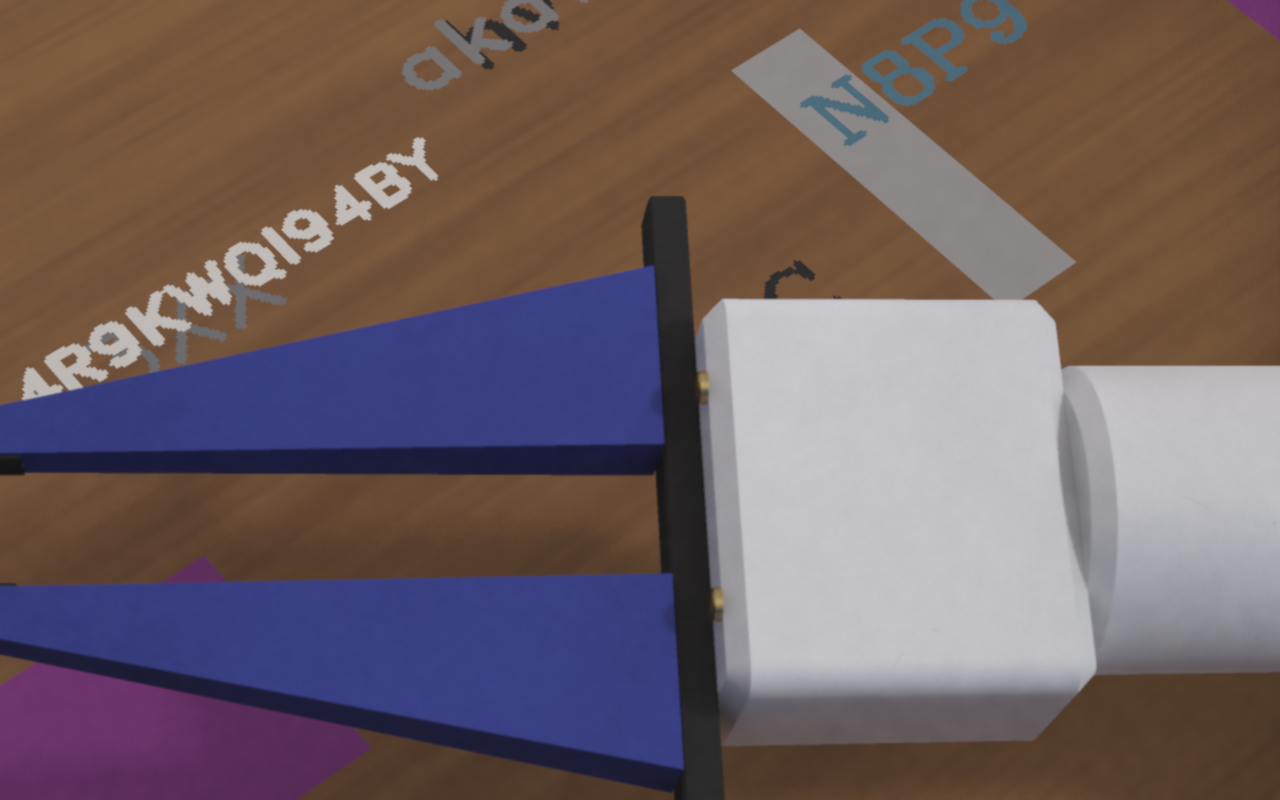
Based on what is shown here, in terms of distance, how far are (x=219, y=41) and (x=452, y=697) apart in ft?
0.759

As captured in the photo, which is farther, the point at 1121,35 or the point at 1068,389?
the point at 1121,35

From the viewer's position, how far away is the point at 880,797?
18.63 inches

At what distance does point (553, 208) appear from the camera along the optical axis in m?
0.553

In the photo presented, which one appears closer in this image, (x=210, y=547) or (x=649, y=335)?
(x=649, y=335)

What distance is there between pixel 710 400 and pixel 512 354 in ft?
0.103

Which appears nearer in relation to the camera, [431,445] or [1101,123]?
[431,445]

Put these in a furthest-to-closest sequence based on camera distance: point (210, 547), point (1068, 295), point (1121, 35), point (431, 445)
point (1121, 35) → point (1068, 295) → point (210, 547) → point (431, 445)

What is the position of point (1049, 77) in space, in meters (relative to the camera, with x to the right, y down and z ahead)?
(0.086, -0.068, 0.574)

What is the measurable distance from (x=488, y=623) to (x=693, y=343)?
0.183 feet

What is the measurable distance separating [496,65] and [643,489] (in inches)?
4.44

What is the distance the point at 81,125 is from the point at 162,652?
0.204m

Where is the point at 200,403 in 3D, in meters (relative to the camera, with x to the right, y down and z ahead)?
(-0.065, 0.001, 0.406)

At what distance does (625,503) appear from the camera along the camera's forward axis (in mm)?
510

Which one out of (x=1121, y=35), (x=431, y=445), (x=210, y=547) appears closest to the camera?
(x=431, y=445)

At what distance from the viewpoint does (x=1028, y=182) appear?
55.7cm

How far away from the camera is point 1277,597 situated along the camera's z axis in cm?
40.3

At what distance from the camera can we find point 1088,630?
1.307 feet

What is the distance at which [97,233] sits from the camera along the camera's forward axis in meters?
0.549

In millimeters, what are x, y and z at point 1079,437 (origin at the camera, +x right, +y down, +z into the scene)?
(65, 6, 406)

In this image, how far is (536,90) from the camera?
1.877ft

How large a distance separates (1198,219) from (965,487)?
0.169 metres

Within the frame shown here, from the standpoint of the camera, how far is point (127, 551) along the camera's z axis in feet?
1.652
